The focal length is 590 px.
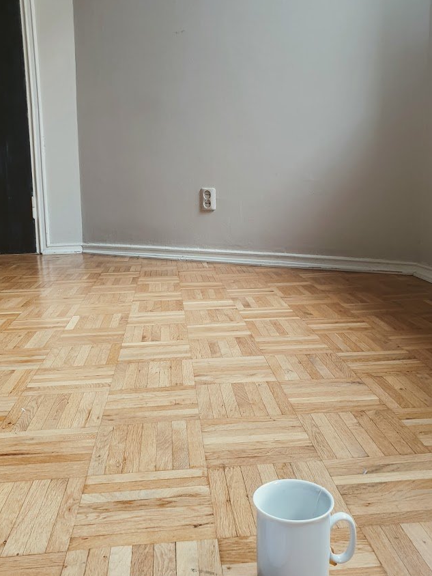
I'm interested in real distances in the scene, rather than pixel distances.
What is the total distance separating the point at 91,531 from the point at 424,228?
1884 mm

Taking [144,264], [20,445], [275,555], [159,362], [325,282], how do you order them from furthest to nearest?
1. [144,264]
2. [325,282]
3. [159,362]
4. [20,445]
5. [275,555]

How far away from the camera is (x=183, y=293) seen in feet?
6.30

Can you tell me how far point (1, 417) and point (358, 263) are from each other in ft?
5.58

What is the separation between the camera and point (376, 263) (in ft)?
7.66

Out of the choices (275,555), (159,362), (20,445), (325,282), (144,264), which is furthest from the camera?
(144,264)

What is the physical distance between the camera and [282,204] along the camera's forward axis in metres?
2.46

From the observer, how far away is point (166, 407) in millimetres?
994

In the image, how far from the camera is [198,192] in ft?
8.50

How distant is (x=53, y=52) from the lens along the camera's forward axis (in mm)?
2711

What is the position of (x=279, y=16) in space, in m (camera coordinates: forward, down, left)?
(2.35, -1.08, -0.25)

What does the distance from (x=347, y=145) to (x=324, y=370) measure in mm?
1388

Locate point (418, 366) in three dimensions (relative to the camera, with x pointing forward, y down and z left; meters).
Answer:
(1.19, 0.16, -0.41)

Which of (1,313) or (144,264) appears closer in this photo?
(1,313)

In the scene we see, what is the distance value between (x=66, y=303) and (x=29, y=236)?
3.87 feet

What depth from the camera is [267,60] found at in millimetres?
2397

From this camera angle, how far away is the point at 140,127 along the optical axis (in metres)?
2.63

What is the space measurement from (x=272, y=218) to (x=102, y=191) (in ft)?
2.73

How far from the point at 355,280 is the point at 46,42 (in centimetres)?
177

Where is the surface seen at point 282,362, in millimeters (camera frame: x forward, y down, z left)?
(1229, 154, -139)

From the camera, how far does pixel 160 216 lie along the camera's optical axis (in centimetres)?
268

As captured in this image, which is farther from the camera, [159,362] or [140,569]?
[159,362]

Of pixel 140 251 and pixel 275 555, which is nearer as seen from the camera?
pixel 275 555
